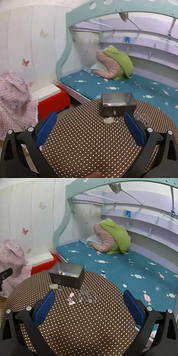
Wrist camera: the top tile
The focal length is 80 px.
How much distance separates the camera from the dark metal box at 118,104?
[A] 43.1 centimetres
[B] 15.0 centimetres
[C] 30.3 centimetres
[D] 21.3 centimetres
[C] 30.3 centimetres
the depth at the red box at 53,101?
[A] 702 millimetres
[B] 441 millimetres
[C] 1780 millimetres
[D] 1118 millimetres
[D] 1118 millimetres
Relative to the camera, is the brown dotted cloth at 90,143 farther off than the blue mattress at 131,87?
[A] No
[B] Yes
[A] No
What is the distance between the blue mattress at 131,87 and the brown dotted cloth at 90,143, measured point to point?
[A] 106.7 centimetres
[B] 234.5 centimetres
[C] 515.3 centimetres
[A] 106.7 centimetres
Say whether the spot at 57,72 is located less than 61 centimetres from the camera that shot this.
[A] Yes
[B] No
[B] No
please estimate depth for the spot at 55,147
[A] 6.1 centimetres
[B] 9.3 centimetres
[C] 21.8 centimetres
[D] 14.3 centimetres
[C] 21.8 centimetres
